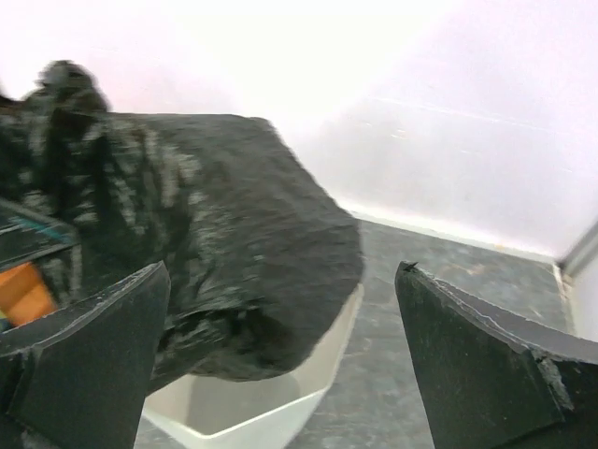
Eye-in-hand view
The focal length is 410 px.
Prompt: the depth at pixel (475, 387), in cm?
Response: 9.0 cm or so.

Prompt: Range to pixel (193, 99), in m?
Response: Close to 0.720 m.

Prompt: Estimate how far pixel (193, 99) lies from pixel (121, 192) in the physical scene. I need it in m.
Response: About 0.529 m, straight-line.

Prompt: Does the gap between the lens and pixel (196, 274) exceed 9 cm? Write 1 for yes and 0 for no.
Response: 1

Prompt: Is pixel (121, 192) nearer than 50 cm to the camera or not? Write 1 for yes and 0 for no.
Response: 1

